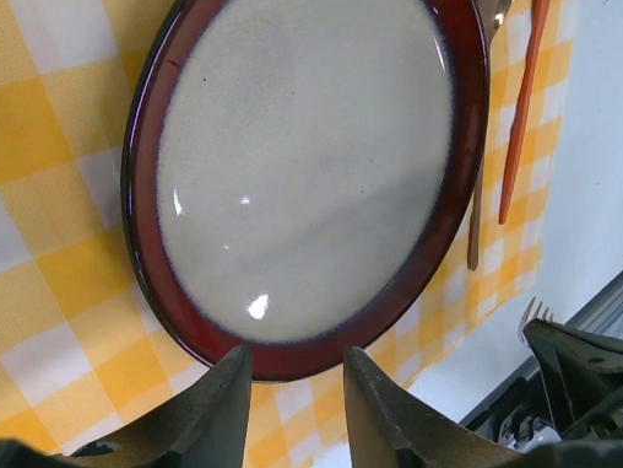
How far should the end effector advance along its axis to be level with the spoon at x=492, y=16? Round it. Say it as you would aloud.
Nineteen centimetres.
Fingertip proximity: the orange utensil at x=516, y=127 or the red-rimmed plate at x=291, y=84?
The red-rimmed plate.
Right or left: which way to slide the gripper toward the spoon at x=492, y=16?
Right.
